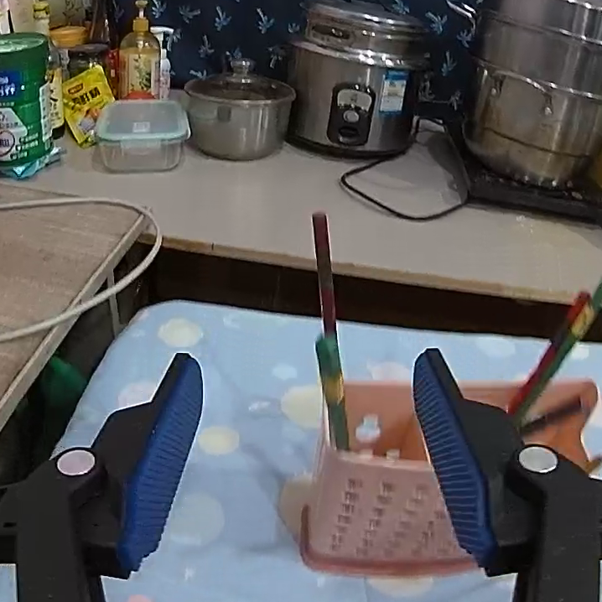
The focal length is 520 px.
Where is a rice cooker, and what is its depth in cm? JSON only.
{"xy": [356, 62], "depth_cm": 80.6}
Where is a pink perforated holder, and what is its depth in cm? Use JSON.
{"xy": [376, 516], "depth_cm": 27.4}
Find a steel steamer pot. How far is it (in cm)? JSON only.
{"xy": [552, 47], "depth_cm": 67.2}
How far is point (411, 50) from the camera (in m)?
0.84
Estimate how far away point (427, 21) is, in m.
1.02
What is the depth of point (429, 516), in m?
0.27
